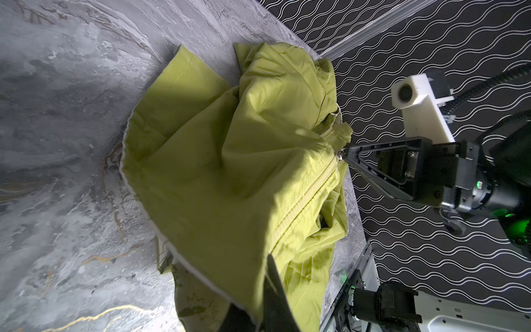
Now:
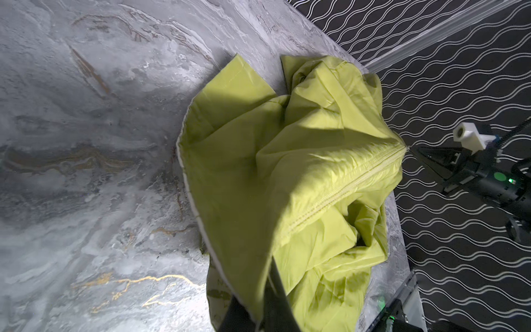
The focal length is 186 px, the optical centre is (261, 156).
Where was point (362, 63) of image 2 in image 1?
[318, 52]
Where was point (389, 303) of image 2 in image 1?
[350, 275]
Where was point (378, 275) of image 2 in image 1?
[340, 252]
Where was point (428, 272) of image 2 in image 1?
[380, 240]
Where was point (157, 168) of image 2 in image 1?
[82, 184]
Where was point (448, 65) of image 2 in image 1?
[390, 54]
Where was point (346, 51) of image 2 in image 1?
[301, 40]
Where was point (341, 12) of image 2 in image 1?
[294, 0]
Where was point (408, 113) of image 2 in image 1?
[359, 99]
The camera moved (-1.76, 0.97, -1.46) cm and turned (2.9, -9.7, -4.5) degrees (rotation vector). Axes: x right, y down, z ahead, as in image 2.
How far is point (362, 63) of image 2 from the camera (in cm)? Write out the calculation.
Match in image 1: (318, 52)
Lens distortion: small, but non-square pixels can throw off triangulation
Depth by eye: about 74.4 cm
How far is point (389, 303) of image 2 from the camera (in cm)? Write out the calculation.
Match in image 1: (350, 275)
Lens distortion: small, but non-square pixels can throw off triangulation
Depth by eye: about 47.3 cm
